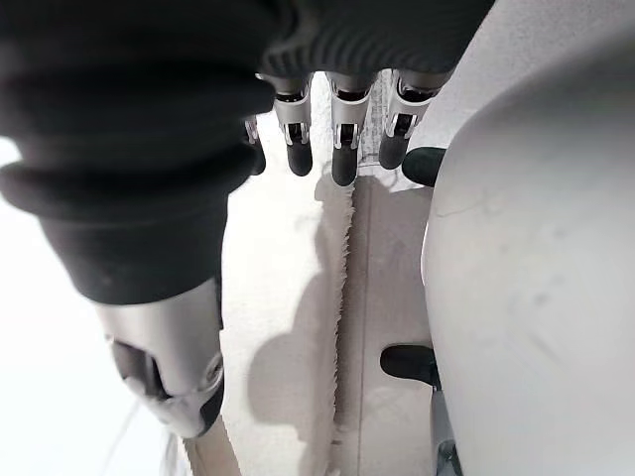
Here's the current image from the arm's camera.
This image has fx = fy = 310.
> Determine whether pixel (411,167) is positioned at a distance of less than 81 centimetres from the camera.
yes
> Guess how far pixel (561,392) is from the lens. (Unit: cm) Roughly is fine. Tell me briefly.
Depth: 11 centimetres.
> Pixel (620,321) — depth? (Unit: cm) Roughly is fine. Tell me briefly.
That's 9 centimetres.
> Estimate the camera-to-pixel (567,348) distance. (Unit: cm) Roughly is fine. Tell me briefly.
Its depth is about 11 centimetres.
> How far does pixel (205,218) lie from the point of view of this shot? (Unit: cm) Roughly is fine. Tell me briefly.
Looks like 8 centimetres.
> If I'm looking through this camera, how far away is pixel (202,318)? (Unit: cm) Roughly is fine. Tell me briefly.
Looks like 10 centimetres.
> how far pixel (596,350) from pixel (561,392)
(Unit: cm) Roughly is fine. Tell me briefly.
~2 centimetres
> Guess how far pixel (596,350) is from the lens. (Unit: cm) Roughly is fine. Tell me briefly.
It's 10 centimetres away.
